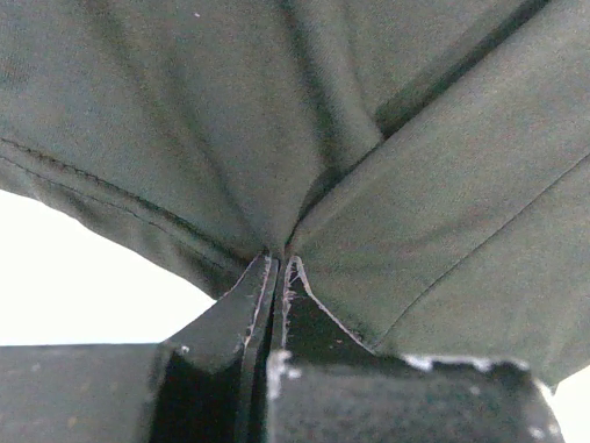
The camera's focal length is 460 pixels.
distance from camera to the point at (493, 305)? approximately 17.2 centimeters
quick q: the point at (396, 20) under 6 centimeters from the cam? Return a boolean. false
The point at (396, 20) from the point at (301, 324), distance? approximately 8.3 centimeters
